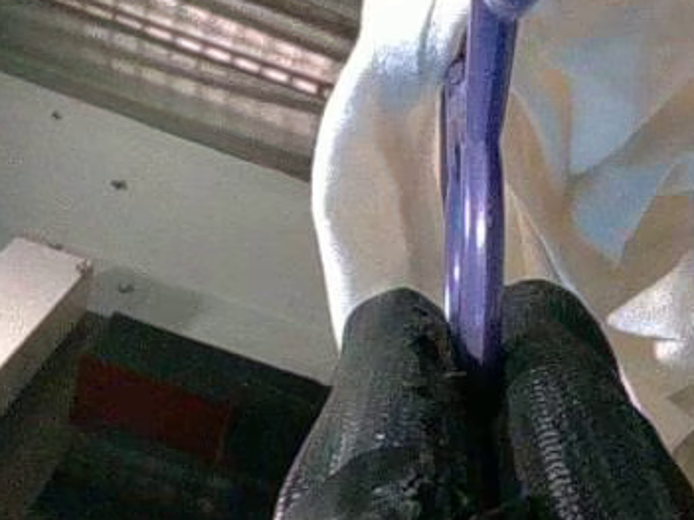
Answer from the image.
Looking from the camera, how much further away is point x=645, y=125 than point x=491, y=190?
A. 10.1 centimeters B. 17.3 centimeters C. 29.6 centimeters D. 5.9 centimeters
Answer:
A
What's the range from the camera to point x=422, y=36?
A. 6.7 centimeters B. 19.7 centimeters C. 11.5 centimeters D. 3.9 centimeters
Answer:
C
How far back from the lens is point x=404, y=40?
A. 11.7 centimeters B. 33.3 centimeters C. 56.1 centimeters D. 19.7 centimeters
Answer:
A
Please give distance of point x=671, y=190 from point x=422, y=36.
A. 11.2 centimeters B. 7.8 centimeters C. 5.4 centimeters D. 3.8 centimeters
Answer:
A
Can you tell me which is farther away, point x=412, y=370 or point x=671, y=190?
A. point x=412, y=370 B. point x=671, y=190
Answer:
B
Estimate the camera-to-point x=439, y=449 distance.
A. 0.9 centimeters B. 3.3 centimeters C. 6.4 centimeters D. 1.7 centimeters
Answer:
C
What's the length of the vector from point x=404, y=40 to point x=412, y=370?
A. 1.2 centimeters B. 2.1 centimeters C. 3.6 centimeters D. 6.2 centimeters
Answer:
D
